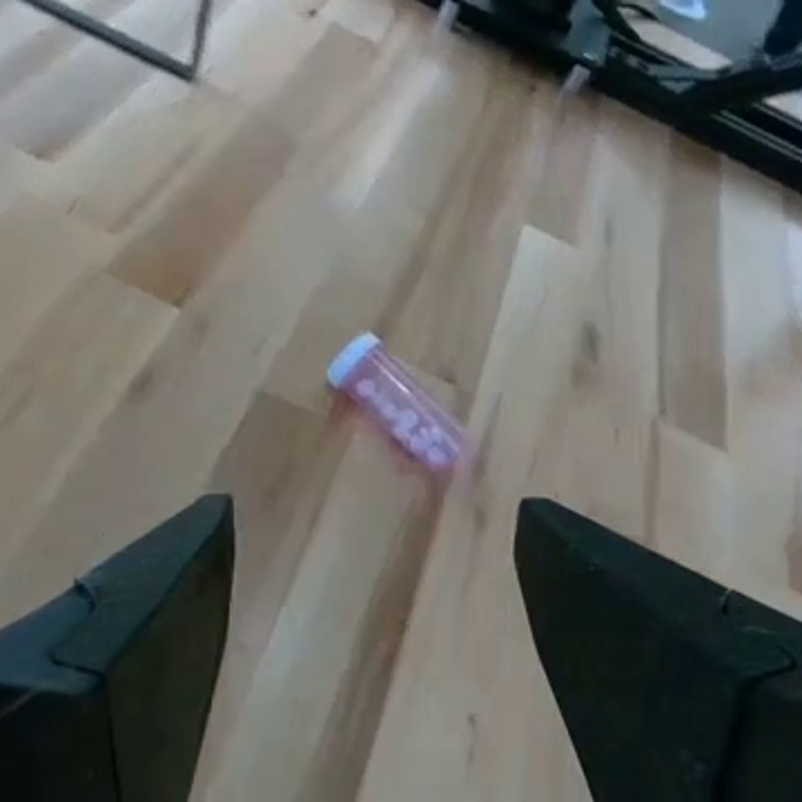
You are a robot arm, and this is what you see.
<question>Is the pink pill bottle more than 39 mm in width?</question>
<answer>No</answer>
<question>Looking at this picture, how long is the pink pill bottle? Use a full sentence.</question>
<answer>Tip to tip, the pink pill bottle measures about 66 mm.</answer>
<question>How far from the camera would you say the pink pill bottle is? Use a full sentence.</question>
<answer>As far as I can tell, the pink pill bottle is 300 mm from the camera.</answer>
